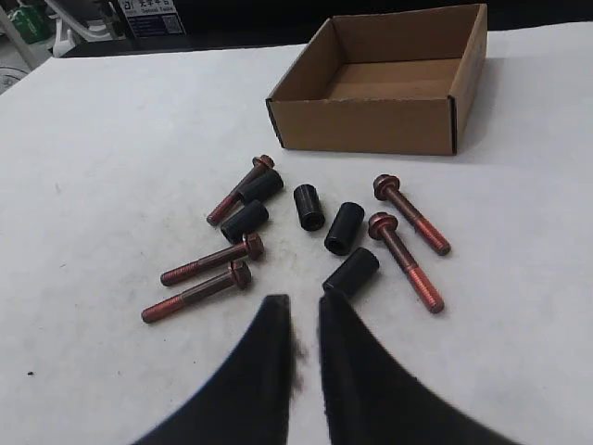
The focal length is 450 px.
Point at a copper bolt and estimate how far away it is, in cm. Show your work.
Position in the image: (382, 222)
Edge pixels: (373, 215), (444, 304)
Size in the image = sqrt((444 - 373)^2 + (304 - 215)^2) = 114 px
True size ≈ 7.0 cm
Distance from the camera = focal length * true size / size in the image = 450 * 7.0 / 114 = 27.6 cm
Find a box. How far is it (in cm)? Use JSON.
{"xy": [384, 82], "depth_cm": 42.8}
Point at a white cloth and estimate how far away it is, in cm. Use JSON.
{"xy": [122, 148], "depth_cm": 45.6}
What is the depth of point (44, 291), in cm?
32.9
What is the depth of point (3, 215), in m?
0.416
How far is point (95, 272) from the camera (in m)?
0.332
